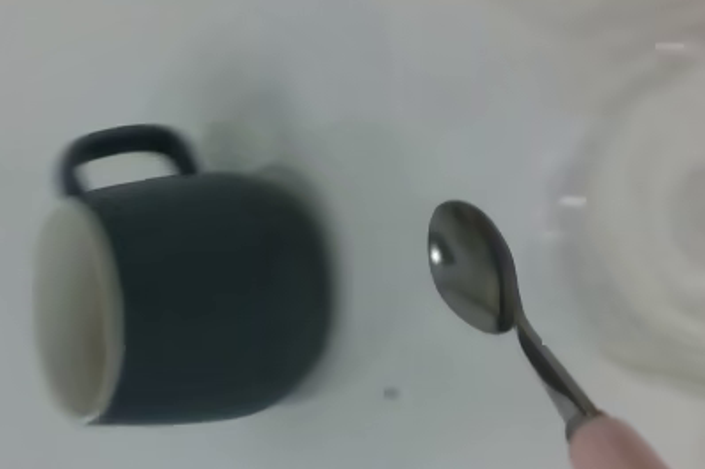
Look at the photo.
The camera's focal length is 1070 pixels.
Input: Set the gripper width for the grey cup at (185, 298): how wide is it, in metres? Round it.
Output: 0.11 m
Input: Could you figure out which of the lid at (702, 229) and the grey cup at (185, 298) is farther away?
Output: The grey cup
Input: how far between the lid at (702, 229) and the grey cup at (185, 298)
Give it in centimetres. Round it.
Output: 16 cm
